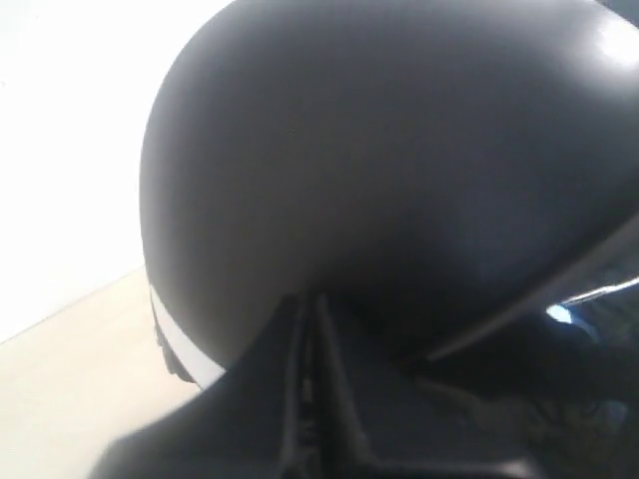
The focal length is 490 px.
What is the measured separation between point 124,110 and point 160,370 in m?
0.289

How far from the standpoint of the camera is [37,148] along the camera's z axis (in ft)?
1.635

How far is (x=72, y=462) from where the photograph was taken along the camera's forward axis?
0.452 m

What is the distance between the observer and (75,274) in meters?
0.595

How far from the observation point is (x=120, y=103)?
54.6 cm

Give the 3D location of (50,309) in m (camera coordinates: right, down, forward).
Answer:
(-0.317, 0.110, 0.589)

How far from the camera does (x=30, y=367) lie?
54.6 centimetres

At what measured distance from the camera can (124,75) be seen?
535 mm

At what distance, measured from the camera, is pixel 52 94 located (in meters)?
0.487

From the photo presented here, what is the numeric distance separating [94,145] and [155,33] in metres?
0.139

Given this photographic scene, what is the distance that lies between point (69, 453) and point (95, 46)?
15.44 inches

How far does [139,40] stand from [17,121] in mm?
147

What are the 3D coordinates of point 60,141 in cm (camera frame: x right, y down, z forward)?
(-26.6, -7.9, 51.3)

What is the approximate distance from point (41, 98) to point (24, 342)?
0.287m

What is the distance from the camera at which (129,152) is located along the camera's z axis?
1.910ft

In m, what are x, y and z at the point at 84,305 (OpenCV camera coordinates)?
(-0.292, 0.111, 0.622)

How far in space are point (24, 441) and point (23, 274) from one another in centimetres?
17.2

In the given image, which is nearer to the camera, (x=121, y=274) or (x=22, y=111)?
(x=22, y=111)

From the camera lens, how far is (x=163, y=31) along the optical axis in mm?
545
